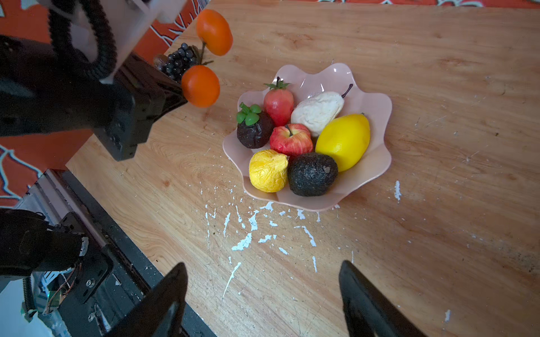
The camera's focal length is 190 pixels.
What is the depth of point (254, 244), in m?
0.301
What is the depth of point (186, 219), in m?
0.352
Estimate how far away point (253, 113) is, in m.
0.293
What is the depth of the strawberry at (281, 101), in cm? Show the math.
Real size ≈ 5.0 cm
Opposite edges: (263, 101), (293, 101)
Size in pixels = 293 - 263 = 30 px
Depth = focal length · real size / size in pixels = 190 · 5.0 / 30 = 31.7 cm
